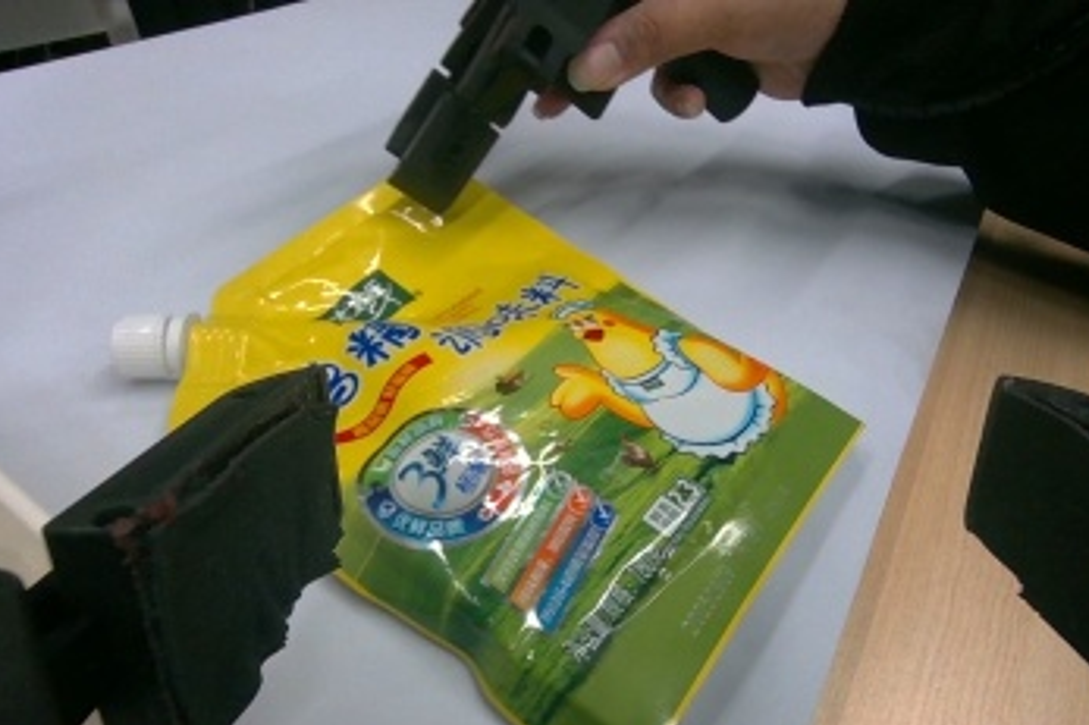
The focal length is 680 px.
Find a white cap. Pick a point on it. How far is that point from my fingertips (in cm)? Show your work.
Where the fingertips would meet: at (648, 422), depth ≈ 11.4 cm
White cap: at (149, 337), depth ≈ 20.4 cm
Forward = object depth - fingertip depth = 20.4 - 11.4 = 9.0 cm
Right of the fingertips ≈ -14.3 cm
Down from the fingertips ≈ -2.0 cm
Total distance = √(forward² + right² + down²) = √(9.0² + (-14.3)² + (-2.0)²) = 17.0 cm
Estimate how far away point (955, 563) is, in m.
0.212
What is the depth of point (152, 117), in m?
0.351
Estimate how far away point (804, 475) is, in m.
0.176
